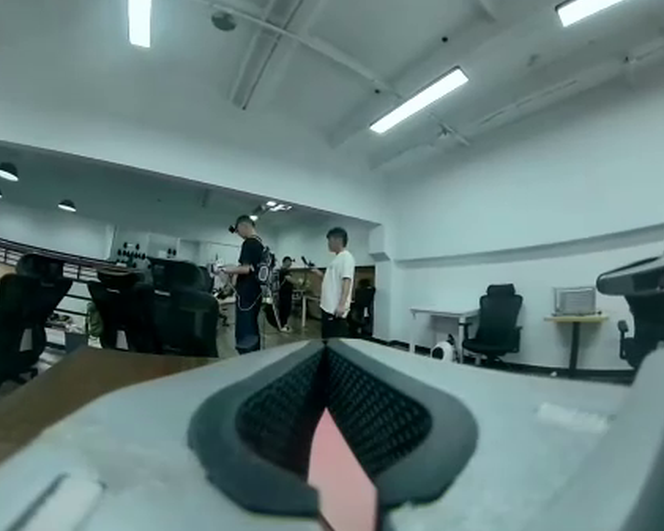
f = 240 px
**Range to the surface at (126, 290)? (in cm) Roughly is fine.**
around 121 cm

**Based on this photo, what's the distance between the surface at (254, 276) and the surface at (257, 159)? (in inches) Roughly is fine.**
around 61 in

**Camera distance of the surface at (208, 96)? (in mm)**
around 2300 mm

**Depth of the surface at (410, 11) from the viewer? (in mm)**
around 1319 mm

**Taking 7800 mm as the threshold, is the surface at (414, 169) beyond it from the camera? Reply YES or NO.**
NO

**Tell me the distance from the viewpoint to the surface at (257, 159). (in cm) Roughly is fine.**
around 275 cm

